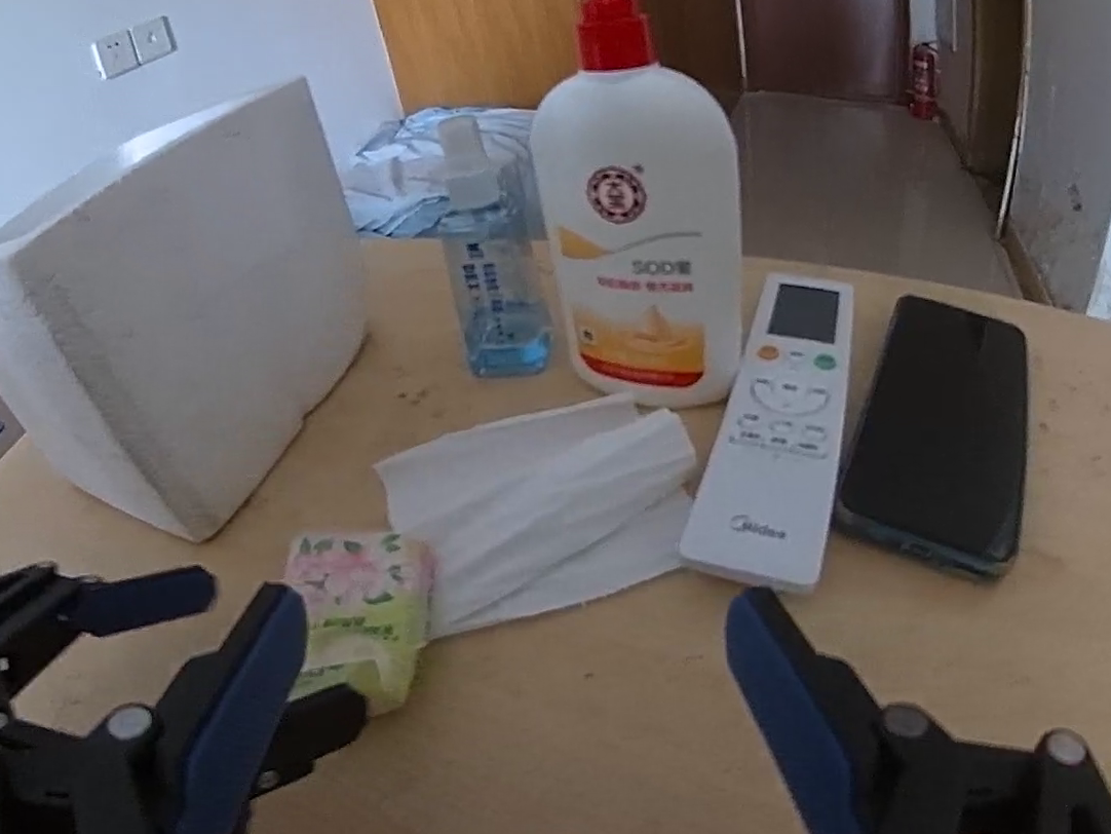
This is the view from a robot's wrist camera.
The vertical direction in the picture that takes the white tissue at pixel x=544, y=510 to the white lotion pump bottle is up.
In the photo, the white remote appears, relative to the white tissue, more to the right.
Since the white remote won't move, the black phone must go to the left in the image to meet it.
